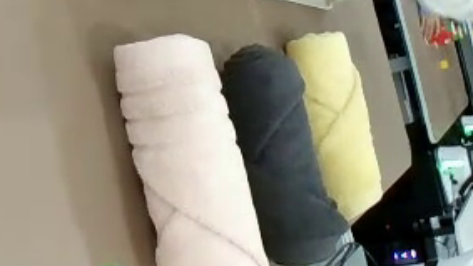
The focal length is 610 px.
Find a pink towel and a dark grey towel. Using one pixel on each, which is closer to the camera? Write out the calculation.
Pink towel: at (181, 131), depth ≈ 40.2 cm
Dark grey towel: at (303, 225), depth ≈ 53.9 cm
Compare the depths: 40.2 < 53.9
Closer: pink towel
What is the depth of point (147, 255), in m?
0.422
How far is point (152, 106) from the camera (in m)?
0.404
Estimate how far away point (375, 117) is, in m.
1.038
